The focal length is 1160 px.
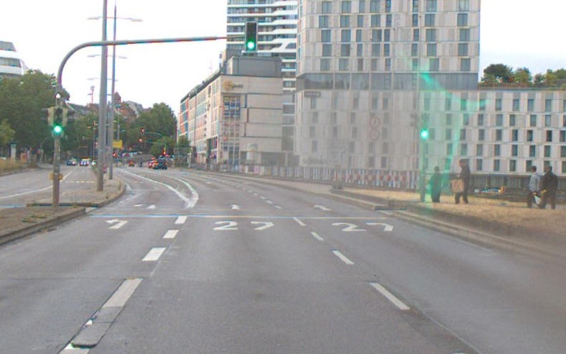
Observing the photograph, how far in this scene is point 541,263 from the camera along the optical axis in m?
19.1

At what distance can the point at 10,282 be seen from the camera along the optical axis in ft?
52.5

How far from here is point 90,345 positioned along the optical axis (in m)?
10.3

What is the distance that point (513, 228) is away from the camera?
24.0 metres

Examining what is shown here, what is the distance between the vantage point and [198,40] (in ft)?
128

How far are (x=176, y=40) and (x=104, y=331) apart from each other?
2841 cm

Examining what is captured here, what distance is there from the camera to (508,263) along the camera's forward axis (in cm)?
1946

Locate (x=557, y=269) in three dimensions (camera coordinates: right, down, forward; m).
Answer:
(4.29, 1.37, 18.21)

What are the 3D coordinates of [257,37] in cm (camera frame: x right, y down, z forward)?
(-86, -444, 3883)

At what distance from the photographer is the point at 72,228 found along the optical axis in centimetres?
2921

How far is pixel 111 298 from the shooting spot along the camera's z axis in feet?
46.4

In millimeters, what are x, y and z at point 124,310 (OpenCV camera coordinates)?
(-1757, 1403, 12830)

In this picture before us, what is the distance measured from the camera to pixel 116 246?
889 inches
